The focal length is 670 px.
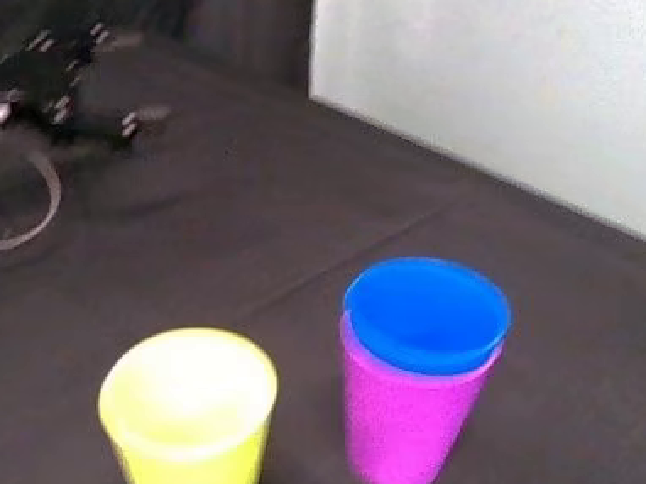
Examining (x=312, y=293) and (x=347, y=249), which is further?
(x=347, y=249)

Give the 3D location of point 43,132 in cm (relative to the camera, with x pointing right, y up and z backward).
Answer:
(-18.0, 7.1, -41.8)

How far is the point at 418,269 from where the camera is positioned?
0.980 feet

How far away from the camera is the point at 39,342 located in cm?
37.1

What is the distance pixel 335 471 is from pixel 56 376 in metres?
0.162

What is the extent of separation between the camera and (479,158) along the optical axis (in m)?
0.922

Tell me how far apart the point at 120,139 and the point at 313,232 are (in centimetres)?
15.3

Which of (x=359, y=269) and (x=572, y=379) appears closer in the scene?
(x=572, y=379)

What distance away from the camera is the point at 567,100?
31.79 inches

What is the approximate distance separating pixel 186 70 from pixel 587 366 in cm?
55.8

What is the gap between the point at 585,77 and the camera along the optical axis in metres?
0.783

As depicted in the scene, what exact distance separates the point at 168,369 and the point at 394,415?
0.094m

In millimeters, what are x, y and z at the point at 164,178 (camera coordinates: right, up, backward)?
(-132, 53, -552)

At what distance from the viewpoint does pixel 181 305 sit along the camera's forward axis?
0.411 metres

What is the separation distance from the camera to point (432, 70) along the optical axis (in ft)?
3.064

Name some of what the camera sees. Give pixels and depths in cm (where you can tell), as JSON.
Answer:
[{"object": "blue cup", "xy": [427, 312], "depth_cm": 30.9}, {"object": "yellow-green cup", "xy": [188, 439]}]

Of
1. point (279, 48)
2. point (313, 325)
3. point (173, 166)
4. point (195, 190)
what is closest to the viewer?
point (313, 325)

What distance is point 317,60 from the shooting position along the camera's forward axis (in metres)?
1.089
